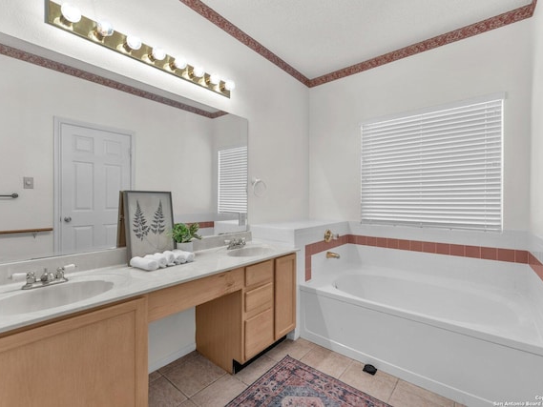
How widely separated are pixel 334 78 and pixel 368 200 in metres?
1.48

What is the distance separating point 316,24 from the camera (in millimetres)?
2303

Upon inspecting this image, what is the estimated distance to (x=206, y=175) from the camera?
2144 mm

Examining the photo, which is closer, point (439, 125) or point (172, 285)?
point (172, 285)

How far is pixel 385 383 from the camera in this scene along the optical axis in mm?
1756

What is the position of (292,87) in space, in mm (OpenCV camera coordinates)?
(245, -1353, 3062)

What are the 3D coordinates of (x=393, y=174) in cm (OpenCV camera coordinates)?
(125, -29, 270)

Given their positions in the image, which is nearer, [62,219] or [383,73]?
[62,219]

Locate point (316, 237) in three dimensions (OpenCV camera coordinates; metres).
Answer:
(0.43, 0.33, 2.53)

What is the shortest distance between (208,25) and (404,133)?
205 cm

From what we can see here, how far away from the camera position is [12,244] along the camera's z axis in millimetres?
1286

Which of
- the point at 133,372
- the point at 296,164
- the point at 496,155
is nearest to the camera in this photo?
the point at 133,372

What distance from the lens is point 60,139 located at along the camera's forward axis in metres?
1.41

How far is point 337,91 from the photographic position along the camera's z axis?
3067 millimetres

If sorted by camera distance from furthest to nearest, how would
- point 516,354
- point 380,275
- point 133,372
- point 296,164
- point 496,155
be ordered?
point 296,164 → point 380,275 → point 496,155 → point 516,354 → point 133,372

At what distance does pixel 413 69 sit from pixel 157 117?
2.40m

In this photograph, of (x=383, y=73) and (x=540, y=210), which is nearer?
(x=540, y=210)

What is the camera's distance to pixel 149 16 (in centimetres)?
178

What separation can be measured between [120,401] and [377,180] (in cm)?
268

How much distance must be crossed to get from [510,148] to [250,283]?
2.33 meters

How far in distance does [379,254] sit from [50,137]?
2846mm

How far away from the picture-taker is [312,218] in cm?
328

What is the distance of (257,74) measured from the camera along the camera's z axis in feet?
8.58
